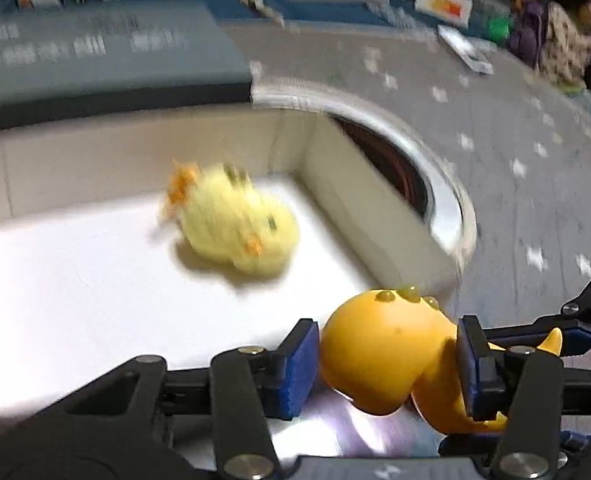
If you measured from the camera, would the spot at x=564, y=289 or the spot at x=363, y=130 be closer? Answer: The spot at x=564, y=289.
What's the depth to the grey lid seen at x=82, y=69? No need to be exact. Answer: 327 millimeters.
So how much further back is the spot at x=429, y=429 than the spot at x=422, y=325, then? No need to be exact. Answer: Estimated 102 millimeters.
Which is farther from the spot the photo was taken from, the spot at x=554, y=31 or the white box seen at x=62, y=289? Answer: The spot at x=554, y=31 is further away.
